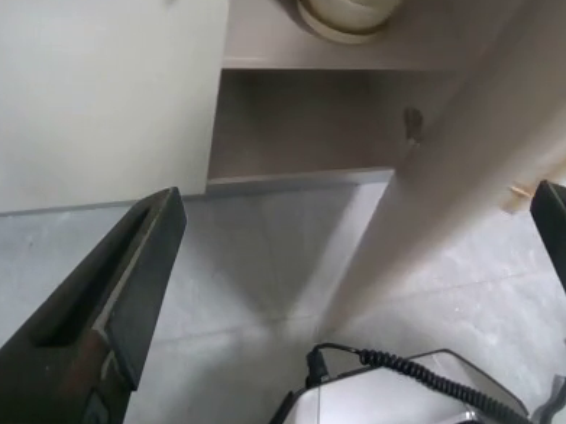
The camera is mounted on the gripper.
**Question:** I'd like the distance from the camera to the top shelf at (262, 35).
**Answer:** 0.642 metres

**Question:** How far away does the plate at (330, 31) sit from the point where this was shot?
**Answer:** 0.649 metres

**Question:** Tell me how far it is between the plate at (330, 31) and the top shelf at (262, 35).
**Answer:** 0.094 metres

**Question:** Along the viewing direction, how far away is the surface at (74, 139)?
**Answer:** 0.658 metres

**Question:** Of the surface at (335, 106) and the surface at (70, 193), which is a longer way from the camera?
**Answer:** the surface at (335, 106)

